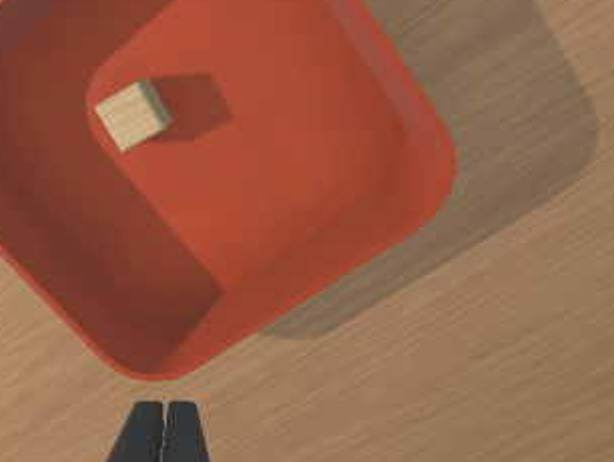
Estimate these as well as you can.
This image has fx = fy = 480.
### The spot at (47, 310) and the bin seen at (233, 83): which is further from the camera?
the spot at (47, 310)

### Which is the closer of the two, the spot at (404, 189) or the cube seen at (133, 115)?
The cube seen at (133, 115), it seems.

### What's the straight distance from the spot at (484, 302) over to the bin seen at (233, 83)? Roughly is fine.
I get 193 millimetres.

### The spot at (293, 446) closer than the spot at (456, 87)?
No

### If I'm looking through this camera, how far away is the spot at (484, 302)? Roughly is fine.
Close to 311 millimetres.

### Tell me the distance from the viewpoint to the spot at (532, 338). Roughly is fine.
It's roughly 324 millimetres from the lens.

